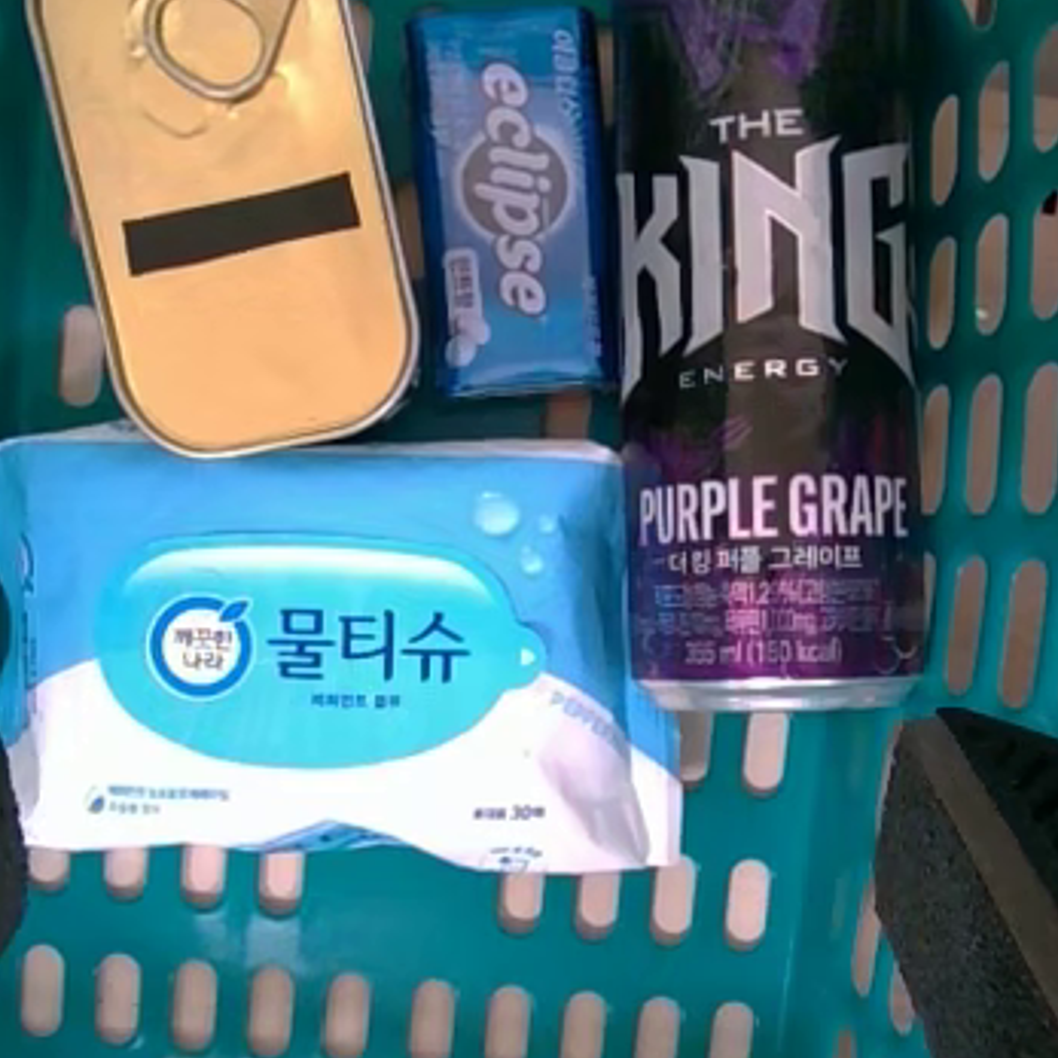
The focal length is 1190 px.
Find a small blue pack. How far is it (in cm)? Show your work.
Location: (504, 80)
Endpoints: (502, 10), (520, 390)
Size in the image = √((520 - 502)² + (390 - 10)²) = 380 px
Physical size ≈ 7.7 cm
Depth = focal length · physical size / size in the image = 1190 · 7.7 / 380 = 24.1 cm
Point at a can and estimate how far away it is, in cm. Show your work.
Location: (760, 35)
Endpoints: (622, 320), (914, 315)
Size in the image = √((914 - 622)² + (320 - 315)²) = 292 px
Physical size ≈ 5.4 cm
Depth = focal length · physical size / size in the image = 1190 · 5.4 / 292 = 22.0 cm
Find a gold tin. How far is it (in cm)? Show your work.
Location: (199, 47)
Endpoints: (77, 208), (375, 143)
Size in the image = √((375 - 77)² + (208 - 143)²) = 305 px
Physical size ≈ 5.5 cm
Depth = focal length · physical size / size in the image = 1190 · 5.5 / 305 = 21.5 cm
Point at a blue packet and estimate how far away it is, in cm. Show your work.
Location: (355, 644)
Endpoints: (319, 849), (333, 450)
Size in the image = √((333 - 319)² + (849 - 450)²) = 399 px
Physical size ≈ 7.7 cm
Depth = focal length · physical size / size in the image = 1190 · 7.7 / 399 = 23.0 cm
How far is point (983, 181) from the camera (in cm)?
22.5
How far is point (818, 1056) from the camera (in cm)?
26.7
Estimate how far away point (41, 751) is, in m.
0.228
